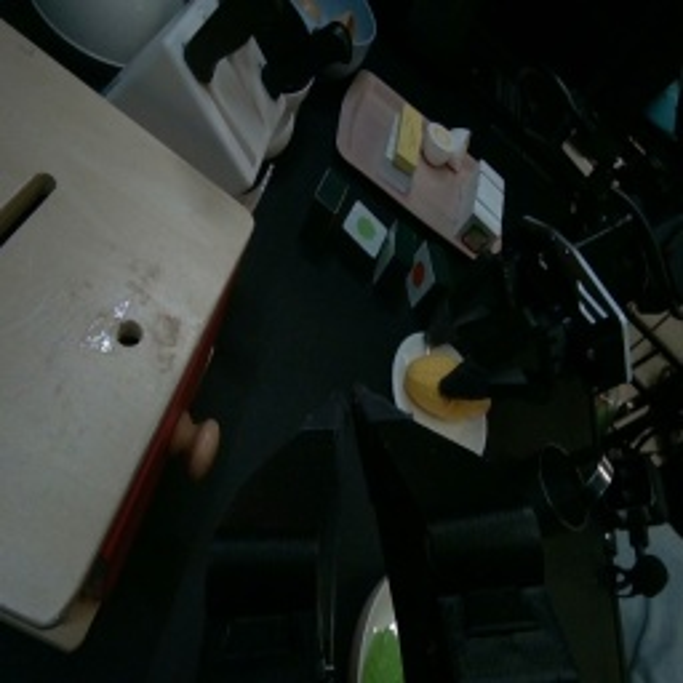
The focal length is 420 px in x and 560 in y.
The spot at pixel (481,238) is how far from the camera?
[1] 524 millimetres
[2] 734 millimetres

1

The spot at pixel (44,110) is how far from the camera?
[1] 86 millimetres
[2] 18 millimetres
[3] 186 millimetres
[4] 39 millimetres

3

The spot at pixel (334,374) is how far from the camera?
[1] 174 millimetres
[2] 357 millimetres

2

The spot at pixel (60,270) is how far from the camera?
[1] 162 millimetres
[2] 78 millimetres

1

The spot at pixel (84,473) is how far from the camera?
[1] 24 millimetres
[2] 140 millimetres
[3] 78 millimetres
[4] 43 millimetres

2

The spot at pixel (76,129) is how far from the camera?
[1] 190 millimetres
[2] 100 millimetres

1

